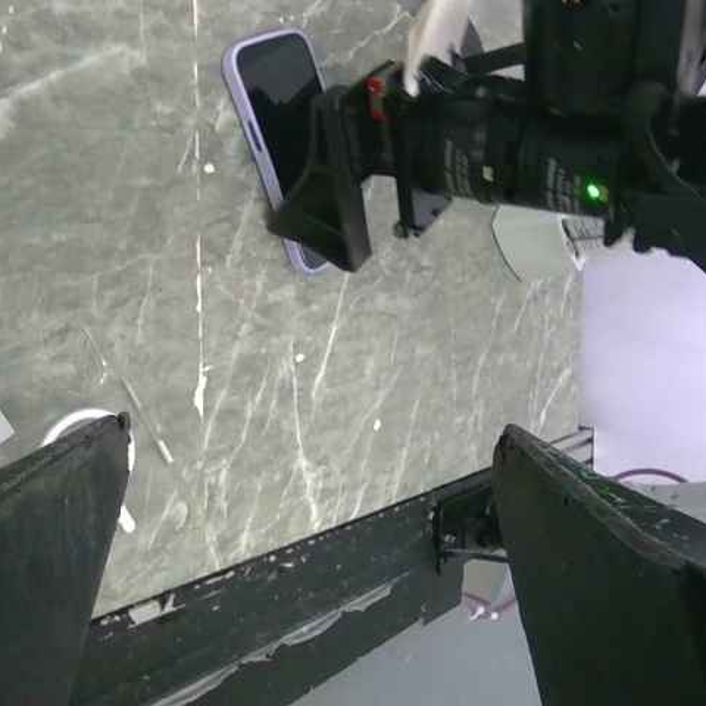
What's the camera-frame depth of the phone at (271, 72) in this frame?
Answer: 404 millimeters.
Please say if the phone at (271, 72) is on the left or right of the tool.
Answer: Left.
